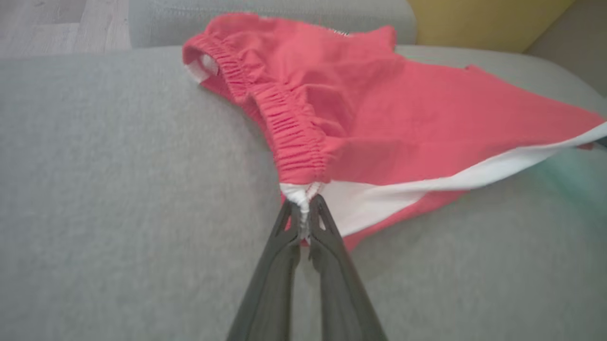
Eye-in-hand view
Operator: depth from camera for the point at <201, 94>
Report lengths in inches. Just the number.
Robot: 7.5
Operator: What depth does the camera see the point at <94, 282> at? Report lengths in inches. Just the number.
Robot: 4.4
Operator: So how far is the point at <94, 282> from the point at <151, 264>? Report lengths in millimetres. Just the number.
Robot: 27
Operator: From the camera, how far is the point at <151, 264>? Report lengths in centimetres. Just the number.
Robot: 11.9
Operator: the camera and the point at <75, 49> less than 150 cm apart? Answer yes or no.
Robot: yes
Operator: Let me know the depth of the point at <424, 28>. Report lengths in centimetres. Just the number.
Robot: 52.9
